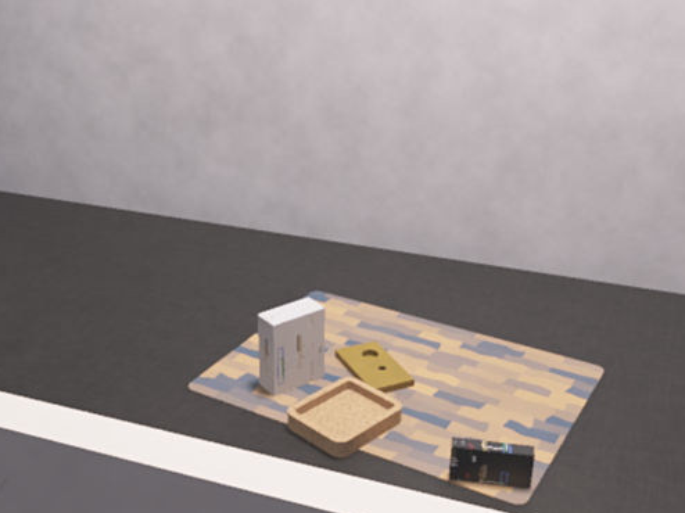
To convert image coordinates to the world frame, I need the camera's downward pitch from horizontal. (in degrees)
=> 24 degrees
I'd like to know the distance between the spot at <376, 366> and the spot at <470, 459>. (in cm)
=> 18.5 centimeters
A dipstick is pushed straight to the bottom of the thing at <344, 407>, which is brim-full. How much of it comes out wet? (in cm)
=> 1.0 centimeters
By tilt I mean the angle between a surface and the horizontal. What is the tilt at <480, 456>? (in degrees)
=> 88 degrees
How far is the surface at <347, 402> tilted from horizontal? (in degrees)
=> 0 degrees
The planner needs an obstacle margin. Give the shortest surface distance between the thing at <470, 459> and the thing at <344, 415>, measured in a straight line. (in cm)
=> 7.4 centimeters
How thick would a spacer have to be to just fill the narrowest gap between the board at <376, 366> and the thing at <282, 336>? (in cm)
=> 2.7 centimeters
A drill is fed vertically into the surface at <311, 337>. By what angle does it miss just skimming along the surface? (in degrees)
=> 0 degrees
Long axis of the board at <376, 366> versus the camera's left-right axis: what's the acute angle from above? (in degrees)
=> 64 degrees
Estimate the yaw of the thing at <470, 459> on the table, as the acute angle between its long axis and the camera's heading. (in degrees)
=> 81 degrees
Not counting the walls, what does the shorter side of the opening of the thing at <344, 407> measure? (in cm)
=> 6.1 centimeters
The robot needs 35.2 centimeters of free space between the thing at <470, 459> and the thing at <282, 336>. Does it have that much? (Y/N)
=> N
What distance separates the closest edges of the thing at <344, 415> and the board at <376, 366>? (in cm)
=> 0.6 centimeters
